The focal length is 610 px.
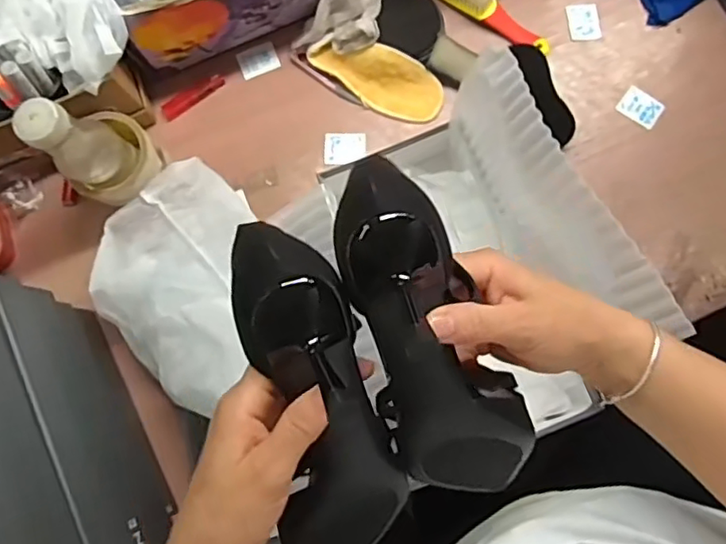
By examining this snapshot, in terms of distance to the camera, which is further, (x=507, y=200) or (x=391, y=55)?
(x=391, y=55)

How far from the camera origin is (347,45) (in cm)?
65.0

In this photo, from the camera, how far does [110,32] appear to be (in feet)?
1.78

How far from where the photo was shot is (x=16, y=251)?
680 mm

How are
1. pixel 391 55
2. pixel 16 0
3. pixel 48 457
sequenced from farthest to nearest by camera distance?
pixel 391 55, pixel 16 0, pixel 48 457

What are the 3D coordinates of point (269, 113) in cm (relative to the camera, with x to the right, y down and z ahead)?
(-10.8, -18.7, 68.5)

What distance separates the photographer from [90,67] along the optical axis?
1.828 feet

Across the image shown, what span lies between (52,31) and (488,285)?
47.7 cm

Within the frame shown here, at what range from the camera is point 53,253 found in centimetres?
70.8

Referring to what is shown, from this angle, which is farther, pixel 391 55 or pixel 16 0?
pixel 391 55

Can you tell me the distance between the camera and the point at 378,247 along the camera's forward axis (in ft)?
1.05

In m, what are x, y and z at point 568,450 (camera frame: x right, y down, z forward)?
(0.255, 0.214, 0.788)

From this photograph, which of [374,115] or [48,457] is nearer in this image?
[48,457]

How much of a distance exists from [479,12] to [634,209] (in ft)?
0.93

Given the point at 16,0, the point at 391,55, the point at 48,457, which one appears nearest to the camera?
the point at 48,457

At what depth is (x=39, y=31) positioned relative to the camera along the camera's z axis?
0.55 m

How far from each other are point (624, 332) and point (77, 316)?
49.5 centimetres

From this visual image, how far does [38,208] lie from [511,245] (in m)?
0.52

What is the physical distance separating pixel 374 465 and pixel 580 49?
53.9cm

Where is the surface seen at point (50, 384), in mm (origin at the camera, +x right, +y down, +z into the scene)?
(-244, 83, 492)

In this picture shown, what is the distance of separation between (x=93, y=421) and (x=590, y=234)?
0.43 metres

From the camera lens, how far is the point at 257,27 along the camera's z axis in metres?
0.66

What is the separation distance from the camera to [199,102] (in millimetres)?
683
